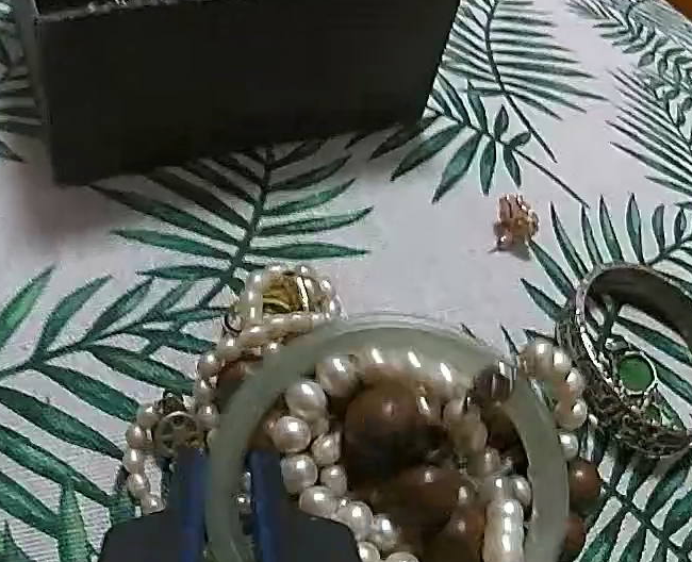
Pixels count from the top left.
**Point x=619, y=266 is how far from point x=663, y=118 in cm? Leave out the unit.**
13.8

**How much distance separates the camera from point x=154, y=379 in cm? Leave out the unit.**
14.5

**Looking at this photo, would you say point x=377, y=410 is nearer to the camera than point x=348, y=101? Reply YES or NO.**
YES

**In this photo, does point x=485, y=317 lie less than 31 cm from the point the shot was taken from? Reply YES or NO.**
YES

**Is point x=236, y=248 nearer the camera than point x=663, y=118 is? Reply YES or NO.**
YES

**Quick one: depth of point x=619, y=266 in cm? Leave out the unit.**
19.5

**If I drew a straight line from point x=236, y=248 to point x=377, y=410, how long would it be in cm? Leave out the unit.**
7.2

